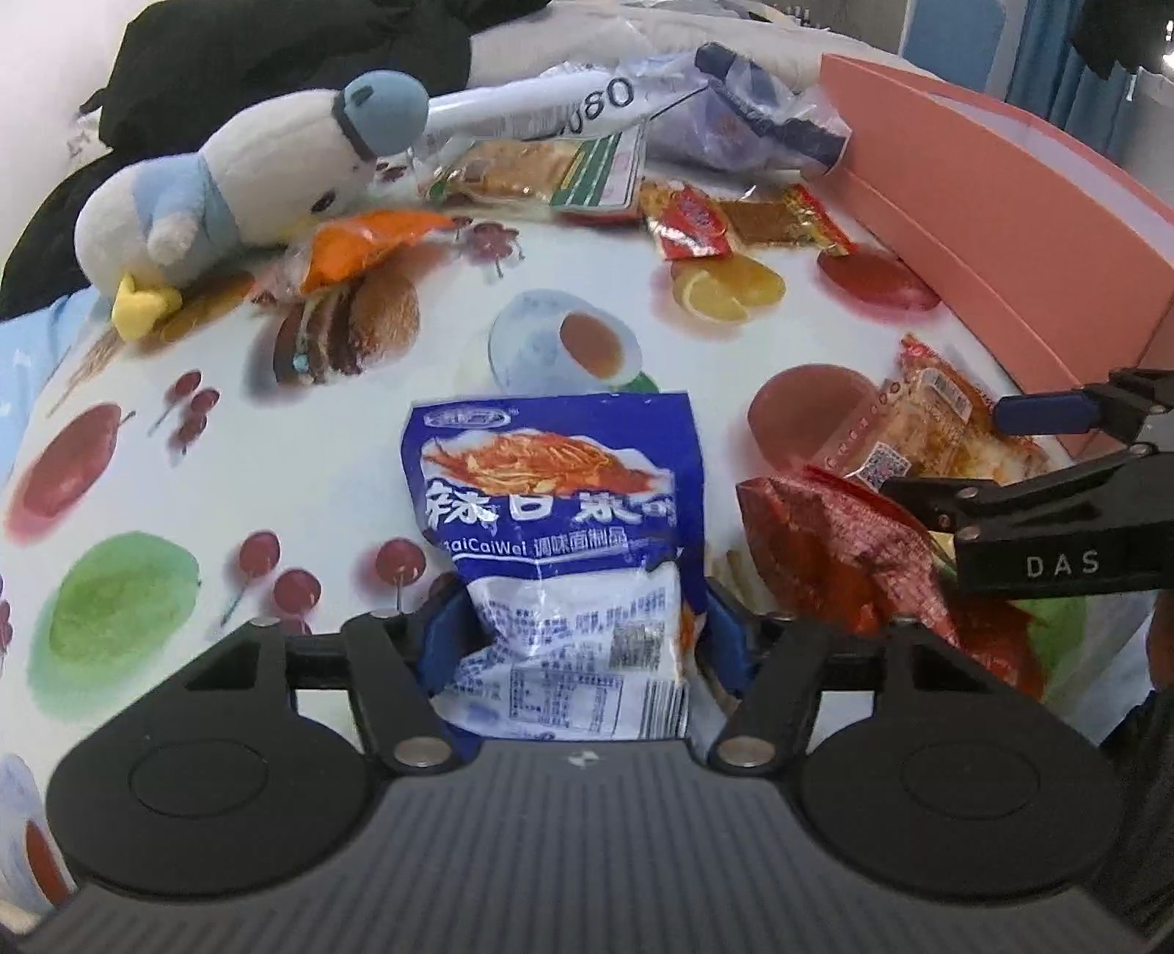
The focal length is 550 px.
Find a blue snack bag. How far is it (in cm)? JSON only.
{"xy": [609, 643], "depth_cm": 12.1}
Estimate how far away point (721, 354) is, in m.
0.244
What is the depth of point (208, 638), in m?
0.149
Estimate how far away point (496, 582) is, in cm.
13.2
